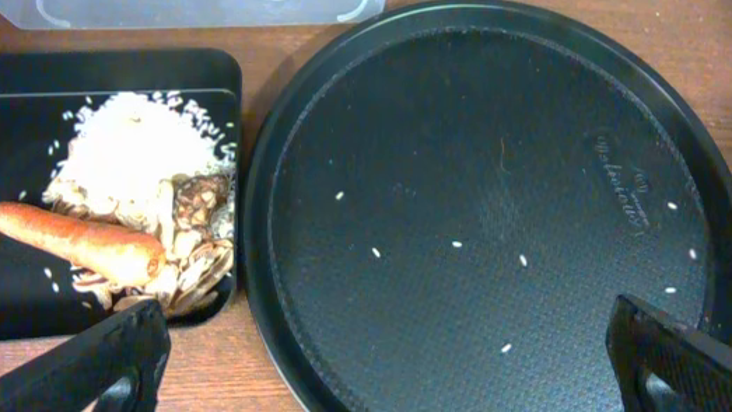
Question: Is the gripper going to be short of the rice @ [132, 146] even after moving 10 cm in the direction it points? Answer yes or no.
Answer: yes

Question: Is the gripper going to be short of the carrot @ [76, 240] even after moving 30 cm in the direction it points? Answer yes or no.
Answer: no

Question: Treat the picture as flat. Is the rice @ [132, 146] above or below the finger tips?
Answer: above

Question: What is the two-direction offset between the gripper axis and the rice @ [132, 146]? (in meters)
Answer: left 0.182 m, then down 0.058 m

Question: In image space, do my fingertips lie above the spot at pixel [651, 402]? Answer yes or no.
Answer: yes

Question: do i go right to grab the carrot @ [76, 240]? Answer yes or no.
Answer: no

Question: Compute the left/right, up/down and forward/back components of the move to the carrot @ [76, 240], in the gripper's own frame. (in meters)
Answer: left 0.187 m, then down 0.088 m, then forward 0.148 m

